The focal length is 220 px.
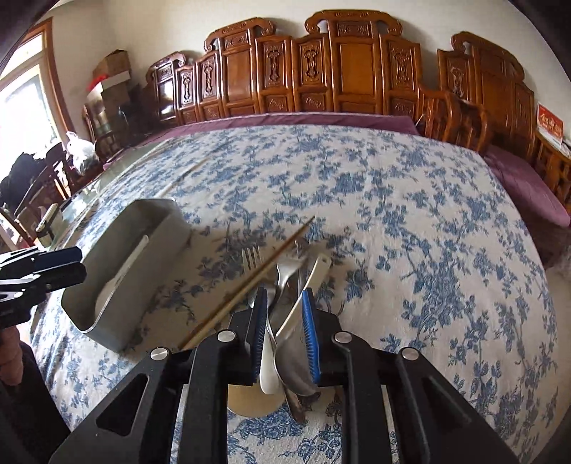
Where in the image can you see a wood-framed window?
[25,106]

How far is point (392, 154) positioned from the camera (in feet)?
1.263

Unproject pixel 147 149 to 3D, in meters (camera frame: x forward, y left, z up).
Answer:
(0.714, 0.559, 0.374)

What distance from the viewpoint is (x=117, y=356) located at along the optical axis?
0.171 meters

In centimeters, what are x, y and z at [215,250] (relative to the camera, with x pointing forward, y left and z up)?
(26.5, 8.5, -1.2)

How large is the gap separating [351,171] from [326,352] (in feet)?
1.096

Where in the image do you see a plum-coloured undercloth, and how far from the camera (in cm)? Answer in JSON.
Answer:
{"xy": [303, 119], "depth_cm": 93.3}

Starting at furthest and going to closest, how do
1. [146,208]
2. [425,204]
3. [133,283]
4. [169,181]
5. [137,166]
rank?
[137,166] > [169,181] > [146,208] > [425,204] > [133,283]

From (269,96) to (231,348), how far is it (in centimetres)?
134.4

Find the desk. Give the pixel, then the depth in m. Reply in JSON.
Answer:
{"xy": [410, 199], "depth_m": 0.283}

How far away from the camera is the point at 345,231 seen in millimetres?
258

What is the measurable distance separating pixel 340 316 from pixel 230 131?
0.628m

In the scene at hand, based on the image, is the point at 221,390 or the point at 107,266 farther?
the point at 107,266

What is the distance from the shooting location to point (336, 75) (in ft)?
2.915

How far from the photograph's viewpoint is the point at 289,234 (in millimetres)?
267

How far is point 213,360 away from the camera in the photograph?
0.213 feet

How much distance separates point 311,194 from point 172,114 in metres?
1.689

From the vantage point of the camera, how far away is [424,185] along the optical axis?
0.304 meters

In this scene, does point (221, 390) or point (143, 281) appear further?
point (143, 281)

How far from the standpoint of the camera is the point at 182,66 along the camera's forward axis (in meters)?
1.108
